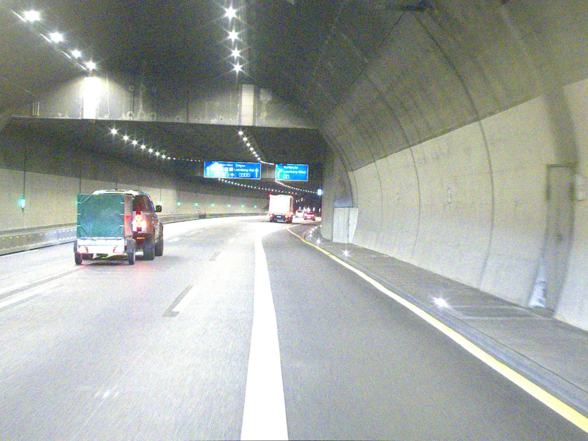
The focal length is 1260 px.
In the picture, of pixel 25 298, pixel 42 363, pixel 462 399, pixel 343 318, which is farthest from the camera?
pixel 25 298

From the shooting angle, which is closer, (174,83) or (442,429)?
(442,429)

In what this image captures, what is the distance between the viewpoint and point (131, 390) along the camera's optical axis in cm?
1057

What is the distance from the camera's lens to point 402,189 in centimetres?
3887

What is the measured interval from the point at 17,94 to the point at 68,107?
4768 mm

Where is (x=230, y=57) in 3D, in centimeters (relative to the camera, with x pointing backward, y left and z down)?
(-5259, 267, -677)

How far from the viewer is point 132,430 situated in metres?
8.68

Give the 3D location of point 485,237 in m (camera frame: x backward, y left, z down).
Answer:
(-23.95, -3.63, 0.32)

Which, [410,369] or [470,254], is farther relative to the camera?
[470,254]

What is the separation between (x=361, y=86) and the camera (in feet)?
117

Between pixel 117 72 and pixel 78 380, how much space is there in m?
45.8

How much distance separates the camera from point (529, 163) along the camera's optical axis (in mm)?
19718

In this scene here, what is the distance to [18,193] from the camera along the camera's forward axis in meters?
60.4

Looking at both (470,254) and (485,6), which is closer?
(485,6)

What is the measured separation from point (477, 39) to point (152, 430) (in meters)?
12.2

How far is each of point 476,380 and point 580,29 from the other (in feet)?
16.1

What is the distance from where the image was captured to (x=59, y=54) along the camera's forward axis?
4851 centimetres

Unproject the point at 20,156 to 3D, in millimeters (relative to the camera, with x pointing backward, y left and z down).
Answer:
(-60358, 13161, -3065)

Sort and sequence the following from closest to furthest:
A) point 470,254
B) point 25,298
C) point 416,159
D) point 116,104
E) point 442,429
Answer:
point 442,429, point 25,298, point 470,254, point 416,159, point 116,104

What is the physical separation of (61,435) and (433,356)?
5878 millimetres

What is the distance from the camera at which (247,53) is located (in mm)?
47274

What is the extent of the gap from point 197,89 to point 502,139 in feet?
116

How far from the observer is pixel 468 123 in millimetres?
24160
